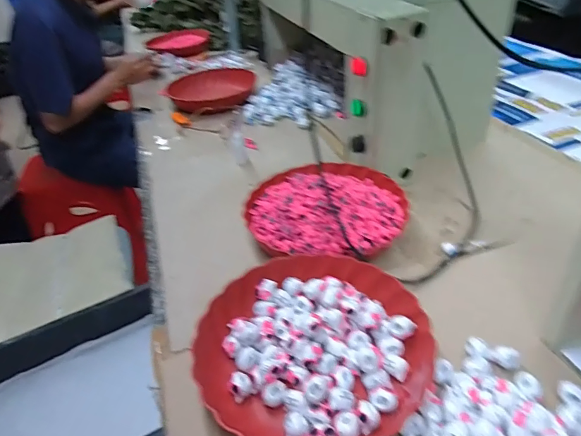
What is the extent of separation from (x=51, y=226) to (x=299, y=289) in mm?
1402

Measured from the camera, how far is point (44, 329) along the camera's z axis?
78.8 centimetres

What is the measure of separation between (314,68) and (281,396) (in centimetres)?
96.1

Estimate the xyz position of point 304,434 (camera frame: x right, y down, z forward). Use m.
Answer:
(0.013, 0.202, 0.399)

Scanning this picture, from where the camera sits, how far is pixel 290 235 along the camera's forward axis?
610mm

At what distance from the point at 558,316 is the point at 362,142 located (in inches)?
15.44

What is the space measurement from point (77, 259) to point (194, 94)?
1.752ft

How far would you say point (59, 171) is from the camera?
1.544 meters

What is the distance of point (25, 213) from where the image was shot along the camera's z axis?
56.83 inches

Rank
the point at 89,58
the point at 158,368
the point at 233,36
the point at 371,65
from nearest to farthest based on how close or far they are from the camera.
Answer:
the point at 158,368, the point at 371,65, the point at 89,58, the point at 233,36

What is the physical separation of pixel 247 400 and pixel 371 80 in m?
0.476

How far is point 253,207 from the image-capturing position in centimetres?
68.6

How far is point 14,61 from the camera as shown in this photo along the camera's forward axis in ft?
4.303

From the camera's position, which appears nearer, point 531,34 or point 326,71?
point 326,71

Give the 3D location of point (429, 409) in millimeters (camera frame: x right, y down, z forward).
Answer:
(132, 182, 407)

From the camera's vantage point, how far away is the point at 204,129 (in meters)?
1.033

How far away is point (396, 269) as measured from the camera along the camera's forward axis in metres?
0.577

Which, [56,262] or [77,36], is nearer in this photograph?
[56,262]

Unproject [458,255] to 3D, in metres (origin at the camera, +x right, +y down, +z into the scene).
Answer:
(0.232, 0.052, 0.589)

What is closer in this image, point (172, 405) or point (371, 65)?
point (172, 405)

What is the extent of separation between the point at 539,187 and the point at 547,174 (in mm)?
48

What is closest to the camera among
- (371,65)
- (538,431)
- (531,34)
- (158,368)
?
(538,431)

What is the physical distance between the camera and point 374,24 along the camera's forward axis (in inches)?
23.53
